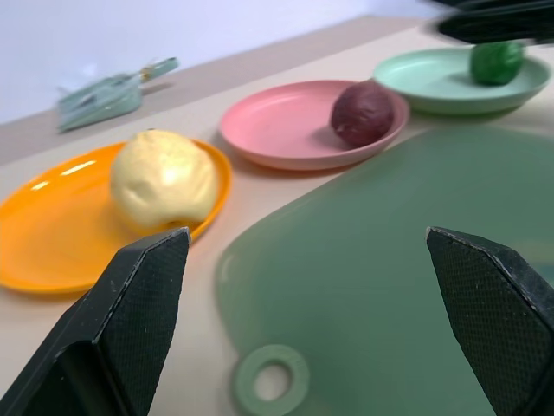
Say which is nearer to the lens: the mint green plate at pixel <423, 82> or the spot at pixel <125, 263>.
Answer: That's the spot at pixel <125, 263>.
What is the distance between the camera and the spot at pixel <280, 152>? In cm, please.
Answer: The camera is 33.9 centimetres from the spot at pixel <280, 152>.
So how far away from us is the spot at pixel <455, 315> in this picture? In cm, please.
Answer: It's about 8.6 centimetres away.
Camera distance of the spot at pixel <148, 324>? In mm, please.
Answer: It's about 72 millimetres away.
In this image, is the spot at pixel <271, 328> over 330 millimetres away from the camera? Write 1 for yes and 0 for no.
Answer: 0
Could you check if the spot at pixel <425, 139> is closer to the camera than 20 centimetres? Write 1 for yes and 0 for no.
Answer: 0
